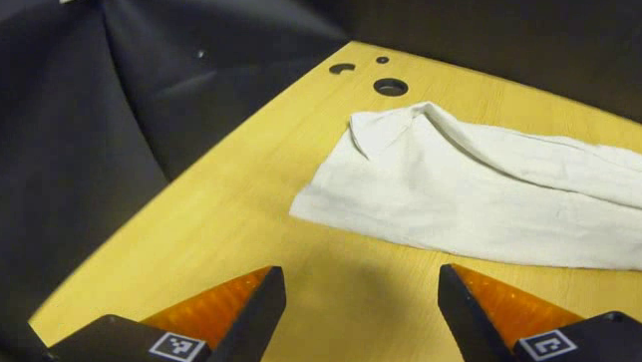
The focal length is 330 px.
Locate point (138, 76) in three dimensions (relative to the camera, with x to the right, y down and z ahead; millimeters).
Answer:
(-378, -218, 536)

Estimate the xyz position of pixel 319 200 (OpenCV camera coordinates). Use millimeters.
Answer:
(-2, 23, 322)

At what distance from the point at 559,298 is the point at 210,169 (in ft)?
1.311

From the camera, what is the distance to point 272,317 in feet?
0.456

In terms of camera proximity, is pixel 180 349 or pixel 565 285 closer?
pixel 180 349

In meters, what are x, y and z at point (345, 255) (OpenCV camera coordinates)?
(0.020, 0.076, 0.277)

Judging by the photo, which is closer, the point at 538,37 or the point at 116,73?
the point at 538,37

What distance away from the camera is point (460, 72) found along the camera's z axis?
464mm

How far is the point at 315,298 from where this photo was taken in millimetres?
251

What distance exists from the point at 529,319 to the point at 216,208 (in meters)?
0.298

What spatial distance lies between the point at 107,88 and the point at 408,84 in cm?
57.6

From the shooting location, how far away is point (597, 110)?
36.2 centimetres

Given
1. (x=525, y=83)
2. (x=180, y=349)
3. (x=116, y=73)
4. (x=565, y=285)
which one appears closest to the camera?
(x=180, y=349)

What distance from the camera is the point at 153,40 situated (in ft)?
1.631

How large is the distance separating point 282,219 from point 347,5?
392 millimetres

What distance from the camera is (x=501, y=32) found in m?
0.349

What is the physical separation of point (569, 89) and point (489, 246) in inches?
13.32

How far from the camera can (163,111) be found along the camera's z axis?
1.992 ft

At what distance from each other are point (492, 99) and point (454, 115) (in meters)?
0.086

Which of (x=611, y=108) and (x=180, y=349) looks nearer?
(x=180, y=349)

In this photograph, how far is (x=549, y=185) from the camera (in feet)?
0.962

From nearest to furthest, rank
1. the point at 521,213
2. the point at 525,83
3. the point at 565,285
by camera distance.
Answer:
1. the point at 565,285
2. the point at 521,213
3. the point at 525,83

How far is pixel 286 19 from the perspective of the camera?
0.507 metres
